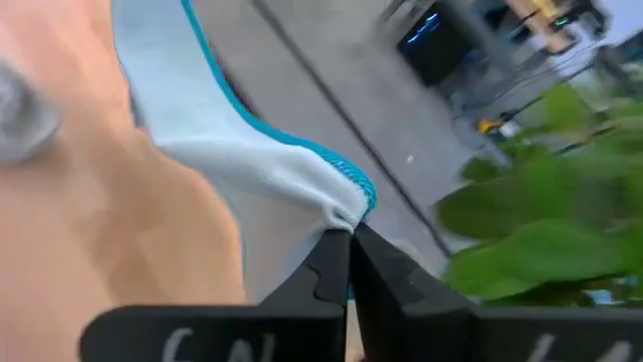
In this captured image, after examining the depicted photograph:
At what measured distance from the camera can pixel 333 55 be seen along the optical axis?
8.501 feet

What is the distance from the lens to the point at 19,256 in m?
0.343

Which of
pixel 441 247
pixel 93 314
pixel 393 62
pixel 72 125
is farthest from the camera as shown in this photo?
pixel 393 62

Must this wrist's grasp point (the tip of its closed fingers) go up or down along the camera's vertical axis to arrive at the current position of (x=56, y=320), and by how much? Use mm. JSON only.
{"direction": "down", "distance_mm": 125}

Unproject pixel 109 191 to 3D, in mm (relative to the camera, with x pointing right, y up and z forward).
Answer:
(-271, -12, 417)

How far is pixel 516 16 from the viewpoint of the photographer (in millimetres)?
3097

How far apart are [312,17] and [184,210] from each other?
2664 mm

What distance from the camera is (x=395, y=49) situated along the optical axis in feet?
10.340

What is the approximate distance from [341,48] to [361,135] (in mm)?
880

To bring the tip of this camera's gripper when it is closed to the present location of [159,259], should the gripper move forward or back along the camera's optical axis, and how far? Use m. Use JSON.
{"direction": "forward", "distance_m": 0.300}

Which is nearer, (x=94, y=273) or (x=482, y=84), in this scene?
(x=94, y=273)

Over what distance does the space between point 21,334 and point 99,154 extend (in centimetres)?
21.8

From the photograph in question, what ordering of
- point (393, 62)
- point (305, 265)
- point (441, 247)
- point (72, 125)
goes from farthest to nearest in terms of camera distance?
point (393, 62) → point (441, 247) → point (72, 125) → point (305, 265)

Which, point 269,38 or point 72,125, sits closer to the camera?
point 72,125

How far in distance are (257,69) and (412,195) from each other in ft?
4.360

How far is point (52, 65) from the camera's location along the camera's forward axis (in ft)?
1.485

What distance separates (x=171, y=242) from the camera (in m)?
0.426

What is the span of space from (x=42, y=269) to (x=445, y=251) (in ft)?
7.076

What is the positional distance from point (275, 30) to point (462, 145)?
1852 millimetres

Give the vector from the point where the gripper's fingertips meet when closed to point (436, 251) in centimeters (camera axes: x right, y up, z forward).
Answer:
(74.2, -43.2, 199.5)

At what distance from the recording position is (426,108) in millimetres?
2899

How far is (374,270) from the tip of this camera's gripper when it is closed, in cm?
3.5

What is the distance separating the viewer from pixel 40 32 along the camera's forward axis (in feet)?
1.528

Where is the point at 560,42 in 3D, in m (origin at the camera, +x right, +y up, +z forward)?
(1.991, 1.154, 2.679)

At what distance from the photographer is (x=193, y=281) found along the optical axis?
16.45 inches

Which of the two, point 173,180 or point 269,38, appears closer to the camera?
point 173,180

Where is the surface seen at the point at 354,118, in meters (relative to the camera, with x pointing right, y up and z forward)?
(0.244, 0.456, 2.338)
